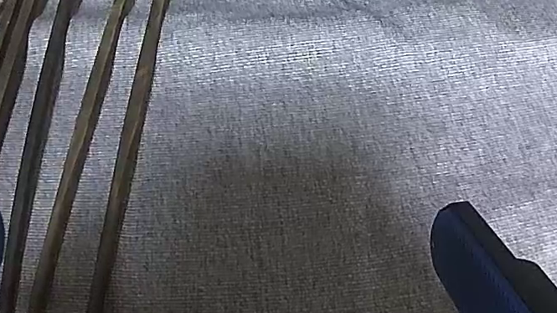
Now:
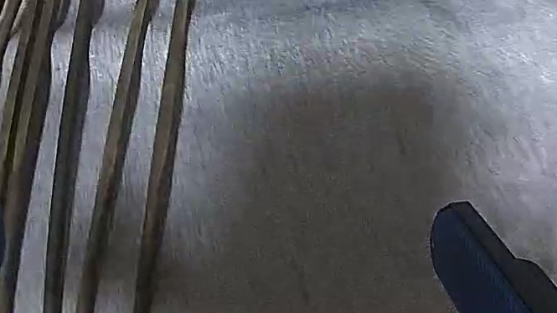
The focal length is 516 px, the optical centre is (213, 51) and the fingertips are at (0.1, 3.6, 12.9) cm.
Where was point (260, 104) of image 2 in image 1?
[224, 95]
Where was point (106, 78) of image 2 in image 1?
[80, 64]
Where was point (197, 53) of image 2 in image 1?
[168, 47]
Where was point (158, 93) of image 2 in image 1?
[129, 80]
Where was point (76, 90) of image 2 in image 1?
[51, 73]
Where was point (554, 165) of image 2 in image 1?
[491, 161]
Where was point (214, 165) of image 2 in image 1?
[179, 147]
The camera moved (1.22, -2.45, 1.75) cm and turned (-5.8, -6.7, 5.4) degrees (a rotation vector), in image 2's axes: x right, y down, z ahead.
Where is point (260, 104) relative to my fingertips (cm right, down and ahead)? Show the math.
In image 1: (224, 95)
Lens distortion: small
With the camera's turn undone = (224, 95) rotated by (5.8, 6.7, -5.4) degrees = (286, 39)
Disparity in y = 39 - 104 = -65 px
Pixels from centre = 39 - 51 = -12 px
Depth = (focal length * move down - pixels from centre * move ahead) / disparity = (516 * (-2.45) - (-12) * 1.75) / (-65) = (-1264.2 - (-21)) / (-65) = -1243.2 / (-65) = 19.1 cm
Right of the camera = (x - centre x) * depth / focal length = (260 - 213) * 19.1 / 516 = 1.7 cm
Down from the camera = (y - centre y) * depth / focal length = (104 - 51) * 19.1 / 516 = 2.0 cm
Offset = (right, down, depth) - fingertips = (1.7, 2.0, 19.1) - (0.1, 3.6, 12.9) = (1.6, -1.6, 6.2) cm
If I closed now, would that point be between the fingertips? no
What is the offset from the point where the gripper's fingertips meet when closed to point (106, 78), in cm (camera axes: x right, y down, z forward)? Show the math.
In image 1: (80, 64)
Lens distortion: small
With the camera's turn undone = (80, 64) rotated by (5.8, 6.7, -5.4) degrees = (142, 21)
Disparity in y = 21 - 78 = -57 px
Pixels from centre = 21 - 51 = -30 px
Depth = (focal length * move down - pixels from centre * move ahead) / disparity = (516 * (-2.45) - (-30) * 1.75) / (-57) = (-1264.2 - (-52.5)) / (-57) = -1211.7 / (-57) = 21.3 cm
Right of the camera = (x - centre x) * depth / focal length = (106 - 213) * 21.3 / 516 = -4.4 cm
Down from the camera = (y - centre y) * depth / focal length = (78 - 51) * 21.3 / 516 = 1.1 cm
Offset = (right, down, depth) - fingertips = (-4.4, 1.1, 21.3) - (0.1, 3.6, 12.9) = (-4.5, -2.5, 8.4) cm
If I closed now, would that point be between the fingertips? no
